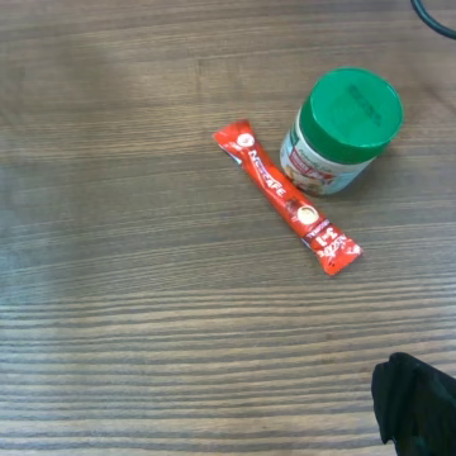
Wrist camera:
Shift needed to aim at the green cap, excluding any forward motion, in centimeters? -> right by 11.4 and up by 2.0
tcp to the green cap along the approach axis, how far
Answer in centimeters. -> 21.8
